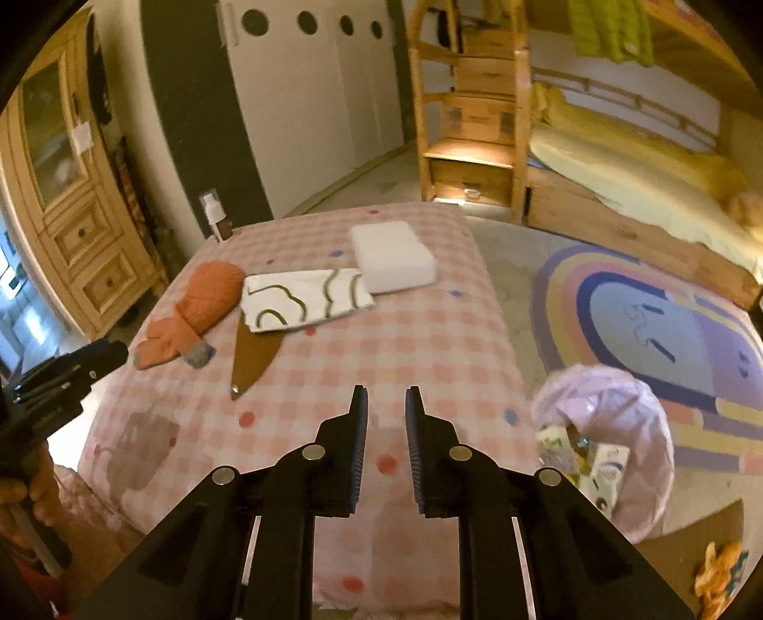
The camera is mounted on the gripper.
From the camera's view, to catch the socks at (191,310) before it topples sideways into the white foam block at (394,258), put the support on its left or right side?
Right

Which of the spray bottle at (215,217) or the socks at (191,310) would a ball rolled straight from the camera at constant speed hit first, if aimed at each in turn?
The socks

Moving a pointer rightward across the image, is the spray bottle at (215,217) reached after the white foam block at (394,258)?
No

